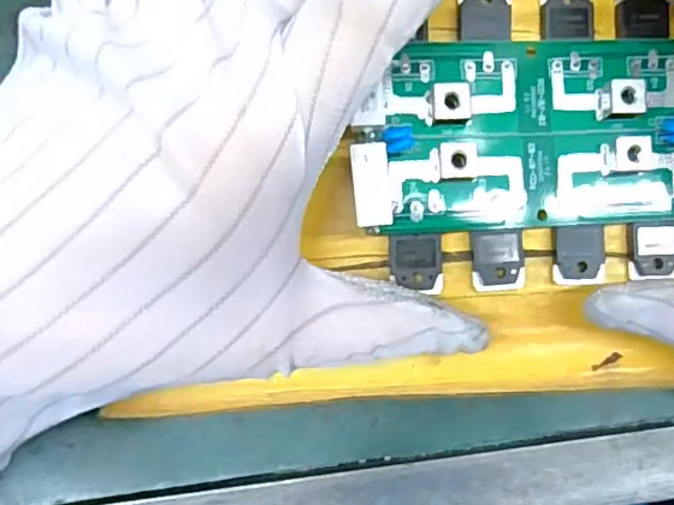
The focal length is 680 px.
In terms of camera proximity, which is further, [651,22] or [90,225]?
[651,22]

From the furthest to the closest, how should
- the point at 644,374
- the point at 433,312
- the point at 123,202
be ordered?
the point at 644,374, the point at 433,312, the point at 123,202

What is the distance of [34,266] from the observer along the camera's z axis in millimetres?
150

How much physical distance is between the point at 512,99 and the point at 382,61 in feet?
0.18

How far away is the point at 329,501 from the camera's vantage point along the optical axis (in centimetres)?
21.2

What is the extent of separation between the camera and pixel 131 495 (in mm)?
217

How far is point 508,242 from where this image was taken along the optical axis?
0.642ft

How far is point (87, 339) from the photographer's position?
15.4 cm

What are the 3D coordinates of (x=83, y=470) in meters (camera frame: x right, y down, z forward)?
(-0.074, 0.066, 0.218)

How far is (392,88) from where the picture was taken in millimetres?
192

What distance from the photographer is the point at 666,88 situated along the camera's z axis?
0.626ft

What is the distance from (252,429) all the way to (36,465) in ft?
0.20

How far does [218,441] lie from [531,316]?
10.4 cm

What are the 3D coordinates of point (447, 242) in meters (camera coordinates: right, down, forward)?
(0.034, -0.003, 0.201)

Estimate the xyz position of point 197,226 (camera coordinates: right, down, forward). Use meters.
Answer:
(-0.028, -0.005, 0.150)

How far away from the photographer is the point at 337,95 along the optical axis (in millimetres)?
154

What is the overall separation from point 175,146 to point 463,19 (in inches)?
3.88

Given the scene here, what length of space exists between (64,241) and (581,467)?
16.3 cm

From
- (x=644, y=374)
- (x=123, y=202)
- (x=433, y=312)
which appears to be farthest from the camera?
(x=644, y=374)

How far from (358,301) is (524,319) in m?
0.06

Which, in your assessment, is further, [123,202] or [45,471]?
[45,471]

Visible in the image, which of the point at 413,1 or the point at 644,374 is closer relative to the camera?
the point at 413,1

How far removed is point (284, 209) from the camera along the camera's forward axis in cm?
16.0
